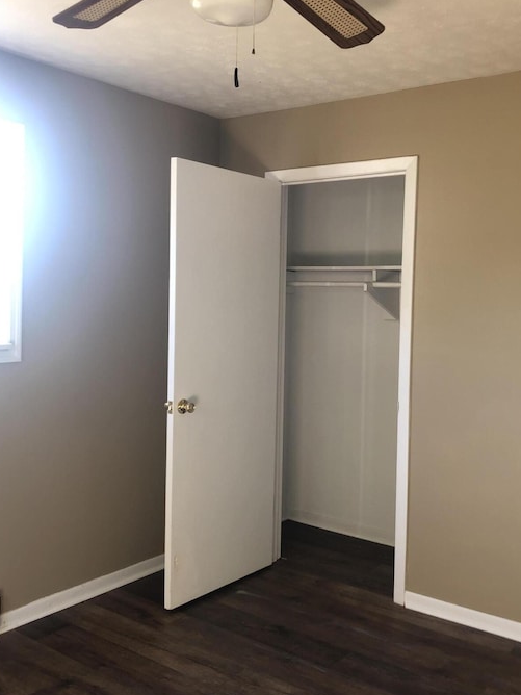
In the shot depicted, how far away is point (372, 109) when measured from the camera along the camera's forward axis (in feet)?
11.2

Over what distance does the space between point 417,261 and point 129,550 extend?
2042mm

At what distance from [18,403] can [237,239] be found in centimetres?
127

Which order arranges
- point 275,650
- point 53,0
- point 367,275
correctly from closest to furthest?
point 53,0
point 275,650
point 367,275

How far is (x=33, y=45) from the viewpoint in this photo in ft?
9.34

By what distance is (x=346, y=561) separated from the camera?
3.96 metres

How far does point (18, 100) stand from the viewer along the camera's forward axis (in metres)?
3.02

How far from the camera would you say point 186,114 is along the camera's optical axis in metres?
3.80

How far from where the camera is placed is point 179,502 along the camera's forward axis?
128 inches

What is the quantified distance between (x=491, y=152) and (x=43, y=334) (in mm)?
2146

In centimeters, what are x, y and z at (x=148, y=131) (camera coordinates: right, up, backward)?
(-57, 110, -359)

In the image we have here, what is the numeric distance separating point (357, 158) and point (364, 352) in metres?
1.29

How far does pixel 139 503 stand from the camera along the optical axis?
369cm

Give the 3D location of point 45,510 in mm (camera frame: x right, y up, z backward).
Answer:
(-967, -732, -3222)

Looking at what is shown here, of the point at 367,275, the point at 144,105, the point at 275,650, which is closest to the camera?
the point at 275,650

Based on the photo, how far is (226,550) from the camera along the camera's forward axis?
3.53 metres

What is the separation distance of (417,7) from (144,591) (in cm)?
284

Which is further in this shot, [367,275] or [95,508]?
[367,275]

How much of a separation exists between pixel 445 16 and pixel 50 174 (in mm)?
1788

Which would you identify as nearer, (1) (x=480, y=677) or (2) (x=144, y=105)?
(1) (x=480, y=677)

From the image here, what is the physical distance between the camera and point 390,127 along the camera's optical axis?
337 centimetres

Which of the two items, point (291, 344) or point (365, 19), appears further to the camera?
point (291, 344)

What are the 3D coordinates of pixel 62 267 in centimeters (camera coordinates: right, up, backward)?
(-90, 36, -324)
